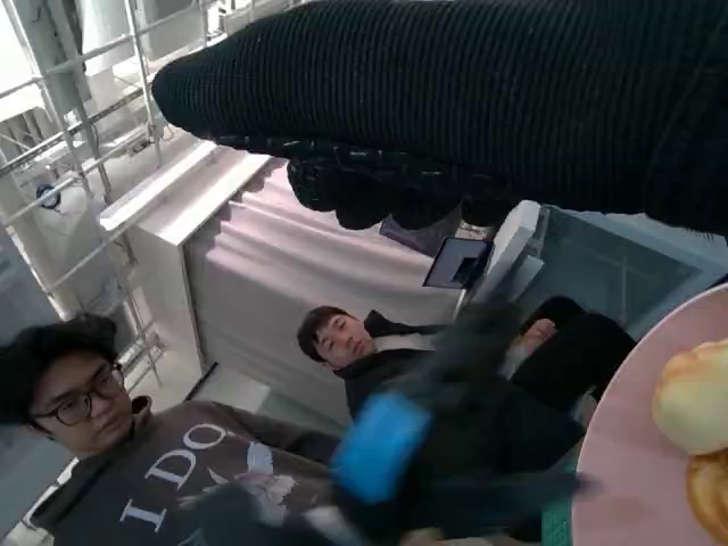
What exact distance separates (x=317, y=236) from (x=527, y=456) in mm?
2749

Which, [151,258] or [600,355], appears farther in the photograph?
[151,258]

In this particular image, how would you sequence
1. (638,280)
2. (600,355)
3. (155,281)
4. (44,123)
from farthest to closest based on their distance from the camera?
(155,281)
(44,123)
(638,280)
(600,355)

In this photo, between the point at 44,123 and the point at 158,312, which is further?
the point at 158,312

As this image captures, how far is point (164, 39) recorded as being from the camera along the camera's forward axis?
10.189 ft

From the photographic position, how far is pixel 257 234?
359.4cm

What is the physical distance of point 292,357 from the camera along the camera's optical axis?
13.579ft

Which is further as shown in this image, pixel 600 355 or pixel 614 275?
pixel 614 275

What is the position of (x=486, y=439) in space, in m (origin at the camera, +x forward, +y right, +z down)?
(1.181, 0.320, 0.436)

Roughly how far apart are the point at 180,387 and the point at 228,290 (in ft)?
5.867

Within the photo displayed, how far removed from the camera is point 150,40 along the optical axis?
299.3cm

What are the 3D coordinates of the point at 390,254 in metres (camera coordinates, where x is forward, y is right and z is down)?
(3.665, 0.225, -0.137)

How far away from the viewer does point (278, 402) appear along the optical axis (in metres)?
4.847

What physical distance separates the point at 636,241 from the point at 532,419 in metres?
0.929

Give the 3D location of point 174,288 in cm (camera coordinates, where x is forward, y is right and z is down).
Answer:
(377.4, -155.6, 14.1)

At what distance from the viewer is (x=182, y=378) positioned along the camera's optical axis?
4.910m

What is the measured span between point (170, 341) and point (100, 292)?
1246 mm

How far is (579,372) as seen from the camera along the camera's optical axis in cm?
124.0

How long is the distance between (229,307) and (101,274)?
3.257ft

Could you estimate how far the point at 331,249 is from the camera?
3.678 m

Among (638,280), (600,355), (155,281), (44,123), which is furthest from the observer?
(155,281)

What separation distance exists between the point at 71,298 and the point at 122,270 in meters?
0.494

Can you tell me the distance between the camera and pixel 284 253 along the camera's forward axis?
11.754ft
